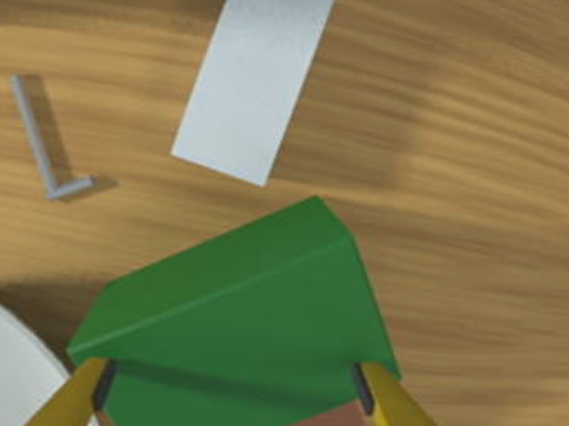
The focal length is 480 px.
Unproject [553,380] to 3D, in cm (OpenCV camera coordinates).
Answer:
(13.4, 8.1, 20.5)

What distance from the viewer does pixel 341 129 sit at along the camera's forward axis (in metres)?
0.166

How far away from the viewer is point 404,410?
10.3cm

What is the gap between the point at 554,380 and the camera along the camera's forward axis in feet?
0.675

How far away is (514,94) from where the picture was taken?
170 mm

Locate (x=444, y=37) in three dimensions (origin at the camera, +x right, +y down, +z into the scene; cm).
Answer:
(5.9, -6.3, 16.2)

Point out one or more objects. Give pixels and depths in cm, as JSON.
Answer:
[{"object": "hex key", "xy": [40, 152], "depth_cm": 15.1}, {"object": "block", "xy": [236, 334], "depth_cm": 12.1}]

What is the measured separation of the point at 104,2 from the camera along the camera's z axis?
0.146 metres

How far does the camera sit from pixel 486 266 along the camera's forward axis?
0.607ft

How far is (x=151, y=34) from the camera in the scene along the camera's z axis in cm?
15.1

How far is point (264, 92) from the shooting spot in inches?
5.54
